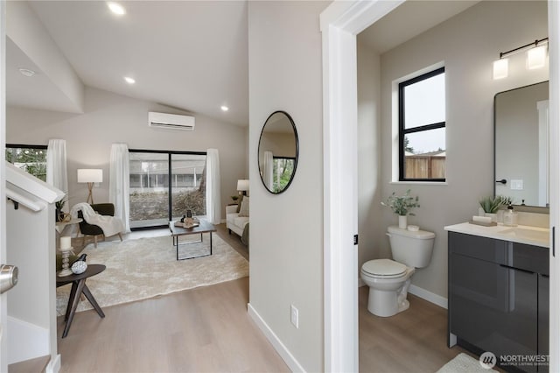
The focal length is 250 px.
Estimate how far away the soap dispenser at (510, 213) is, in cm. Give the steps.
Edge pixels: (510, 203), (510, 226)
Real size ≈ 16.1 cm
Size in the image = 226 − 203 = 23 px
Distance from the camera = focal length × real size ÷ size in the image = 250 × 16.1 ÷ 23 = 175.0 cm
